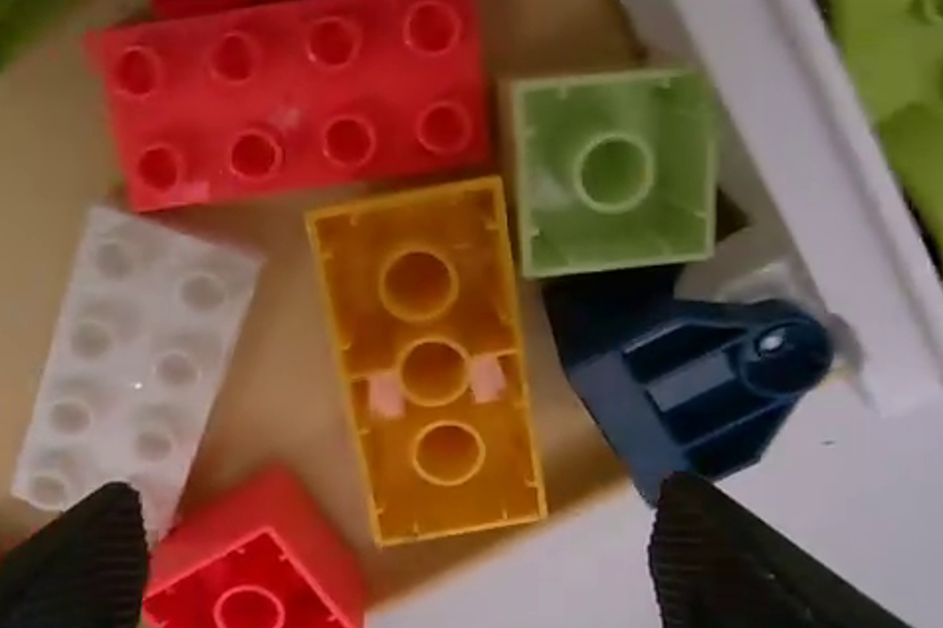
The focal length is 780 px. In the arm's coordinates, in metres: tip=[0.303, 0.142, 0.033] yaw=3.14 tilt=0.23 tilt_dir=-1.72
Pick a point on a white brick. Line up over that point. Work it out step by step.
White brick: pixel (133, 363)
Where the gripper would land: (392, 387)
Gap right in the picture ≈ -0.048 m
Gap up in the picture ≈ 0.001 m
Picture right, in the arm's axes = (cos(yaw), sin(yaw)) = (cos(3.14), sin(3.14)) = (-1.000, 0.002)
Picture up, in the arm's axes = (-sin(yaw), cos(yaw)) = (-0.002, -1.000)
Move = gap right × picture right + gap up × picture up = -0.048 × (-1.000, 0.002) + 0.001 × (-0.002, -1.000) = (0.048, -0.001) m
New position = tip + move = (0.303, 0.142) + (0.048, -0.001) = (0.351, 0.141) m
Distance to move = √(0.048² + (-0.001)²) = 0.048 m
Lined up before moving (within 0.02 m)? 0.048 ≥ 0.02, so no
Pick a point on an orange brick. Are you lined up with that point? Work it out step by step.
Orange brick: pixel (434, 371)
Where the gripper would land: (392, 387)
Gap right in the picture ≈ 0.008 m
Gap up in the picture ≈ 0.002 m
Picture right, in the arm's axes = (cos(yaw), sin(yaw)) = (cos(3.14), sin(3.14)) = (-1.000, 0.002)
Picture up, in the arm's axes = (-sin(yaw), cos(yaw)) = (-0.002, -1.000)
Move = gap right × picture right + gap up × picture up = 0.008 × (-1.000, 0.002) + 0.002 × (-0.002, -1.000) = (-0.008, -0.002) m
New position = tip + move = (0.303, 0.142) + (-0.008, -0.002) = (0.295, 0.140) m
Distance to move = √((-0.008)² + (-0.002)²) = 0.008 m
Lined up (within 0.02 m)? 0.008 < 0.02, so yes
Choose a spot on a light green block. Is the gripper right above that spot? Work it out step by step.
Light green block: pixel (613, 175)
Where the gripper would land: (392, 387)
Gap right in the picture ≈ 0.037 m
Gap up in the picture ≈ 0.037 m
Picture right, in the arm's axes = (cos(yaw), sin(yaw)) = (cos(3.14), sin(3.14)) = (-1.000, 0.002)
Picture up, in the arm's axes = (-sin(yaw), cos(yaw)) = (-0.002, -1.000)
Move = gap right × picture right + gap up × picture up = 0.037 × (-1.000, 0.002) + 0.037 × (-0.002, -1.000) = (-0.037, -0.037) m
New position = tip + move = (0.303, 0.142) + (-0.037, -0.037) = (0.266, 0.105) m
Distance to move = √((-0.037)² + (-0.037)²) = 0.052 m
Lined up (within 0.02 m)? 0.052 ≥ 0.02, so no
